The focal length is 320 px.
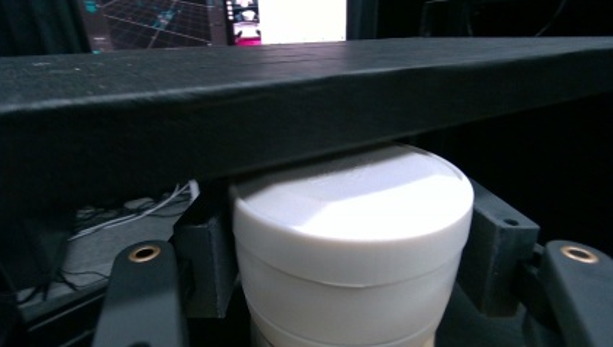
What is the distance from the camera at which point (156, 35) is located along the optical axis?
1.432 metres

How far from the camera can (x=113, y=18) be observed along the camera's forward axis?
4.394ft

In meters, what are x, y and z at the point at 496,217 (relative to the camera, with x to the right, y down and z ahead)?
(0.044, 0.010, 0.073)

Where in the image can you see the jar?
[348,239]

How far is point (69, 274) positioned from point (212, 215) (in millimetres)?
631

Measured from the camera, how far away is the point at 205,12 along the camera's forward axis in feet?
4.850

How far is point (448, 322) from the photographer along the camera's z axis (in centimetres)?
21.7

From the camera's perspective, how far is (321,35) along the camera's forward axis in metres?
1.689

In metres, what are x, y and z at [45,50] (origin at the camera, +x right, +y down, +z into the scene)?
(-1.197, -0.567, 1.447)

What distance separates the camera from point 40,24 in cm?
139.9

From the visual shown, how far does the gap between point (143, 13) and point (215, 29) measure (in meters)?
0.309

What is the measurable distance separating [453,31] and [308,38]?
2.475ft

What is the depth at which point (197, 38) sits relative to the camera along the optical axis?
4.947 feet

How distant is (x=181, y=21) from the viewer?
4.764ft
